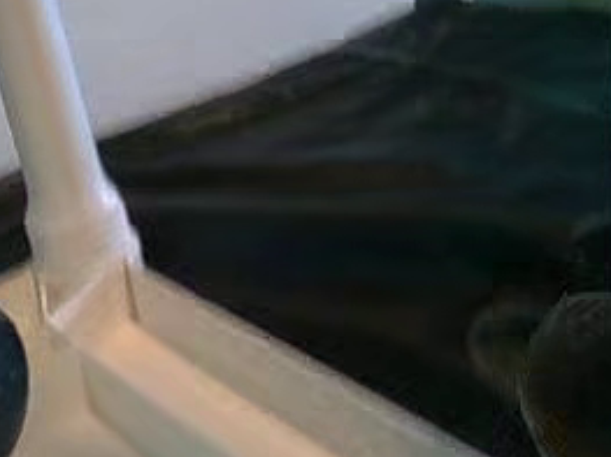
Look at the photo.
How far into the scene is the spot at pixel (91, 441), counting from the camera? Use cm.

Depth: 40.6 centimeters.

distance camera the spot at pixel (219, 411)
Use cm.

Looks like 42.8 centimeters.

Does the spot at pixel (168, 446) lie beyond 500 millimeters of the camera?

No.

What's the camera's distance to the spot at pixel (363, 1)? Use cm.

96.2 centimeters, roughly.

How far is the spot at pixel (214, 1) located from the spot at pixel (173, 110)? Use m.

0.110 meters

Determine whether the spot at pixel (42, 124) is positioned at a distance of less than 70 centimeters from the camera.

Yes.

